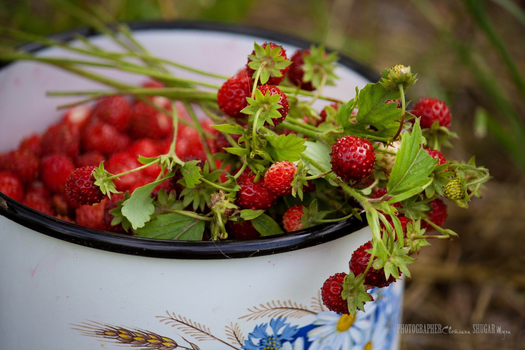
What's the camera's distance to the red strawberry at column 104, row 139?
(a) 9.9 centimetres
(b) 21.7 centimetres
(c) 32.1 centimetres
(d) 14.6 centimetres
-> b
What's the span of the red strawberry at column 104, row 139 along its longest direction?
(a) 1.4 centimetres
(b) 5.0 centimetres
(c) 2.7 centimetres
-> a
